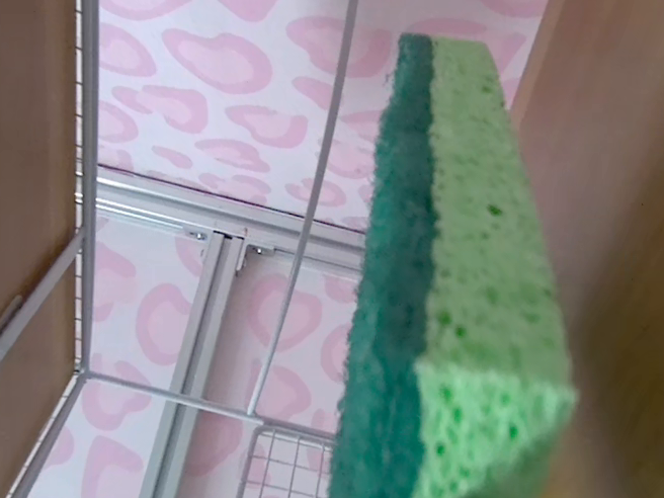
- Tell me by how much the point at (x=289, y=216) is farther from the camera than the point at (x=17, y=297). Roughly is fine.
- Along the optical axis, the point at (x=289, y=216) is offset behind the point at (x=17, y=297) by 16 inches.
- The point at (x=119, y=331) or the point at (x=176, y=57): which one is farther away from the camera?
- Between the point at (x=176, y=57) and the point at (x=119, y=331), the one that lies farther from the camera is the point at (x=119, y=331).
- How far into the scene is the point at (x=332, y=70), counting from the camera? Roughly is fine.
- The point at (x=332, y=70) is at a depth of 17 inches.
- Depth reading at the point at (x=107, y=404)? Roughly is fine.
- The point at (x=107, y=404) lies at roughly 26 inches from the camera.
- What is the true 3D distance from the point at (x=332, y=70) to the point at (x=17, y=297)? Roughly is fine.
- The estimated distance from the point at (x=17, y=297) to the point at (x=332, y=70) is 9 inches.
